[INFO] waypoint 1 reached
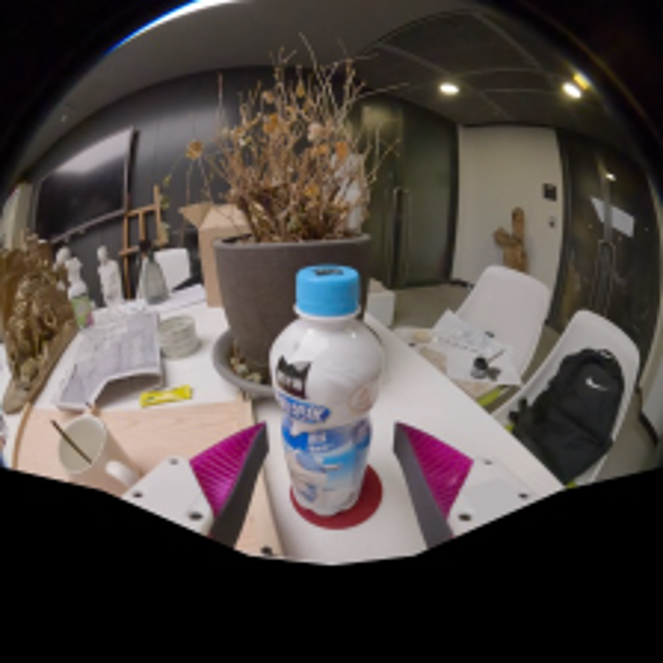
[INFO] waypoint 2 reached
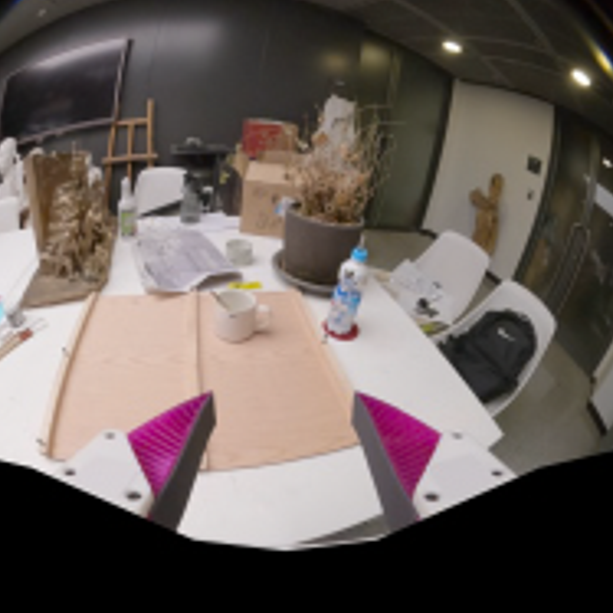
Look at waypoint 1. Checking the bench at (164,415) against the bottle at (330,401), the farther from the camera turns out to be the bench.
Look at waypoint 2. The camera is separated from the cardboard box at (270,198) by 98.2cm.
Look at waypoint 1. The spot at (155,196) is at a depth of 159.8cm.
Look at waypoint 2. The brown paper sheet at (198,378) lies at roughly 48.1cm from the camera.
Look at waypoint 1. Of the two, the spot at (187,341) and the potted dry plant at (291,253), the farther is the spot at (187,341).
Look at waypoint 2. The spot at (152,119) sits 180.7cm from the camera.
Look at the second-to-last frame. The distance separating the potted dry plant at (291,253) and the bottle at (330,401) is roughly 18.3cm.
